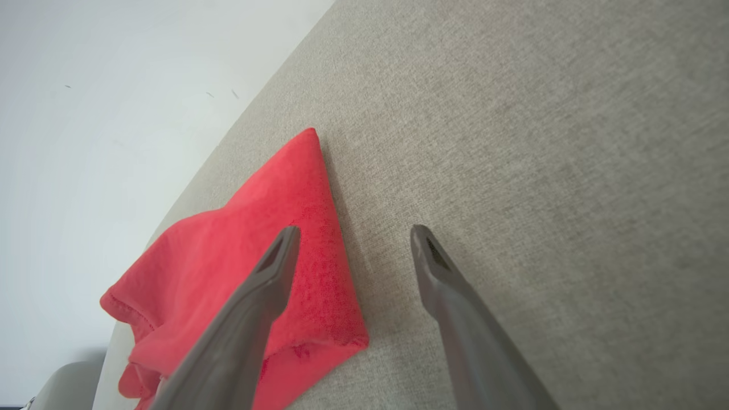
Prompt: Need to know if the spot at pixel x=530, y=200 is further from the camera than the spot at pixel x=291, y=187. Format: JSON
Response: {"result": false}

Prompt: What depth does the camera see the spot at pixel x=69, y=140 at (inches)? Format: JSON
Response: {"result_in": 22.0}

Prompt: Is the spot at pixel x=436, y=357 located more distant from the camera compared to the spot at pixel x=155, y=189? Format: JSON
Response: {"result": false}

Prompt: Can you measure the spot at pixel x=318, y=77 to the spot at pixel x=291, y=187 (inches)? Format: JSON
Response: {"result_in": 5.1}

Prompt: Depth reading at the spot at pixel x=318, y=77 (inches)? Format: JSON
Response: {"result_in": 9.6}

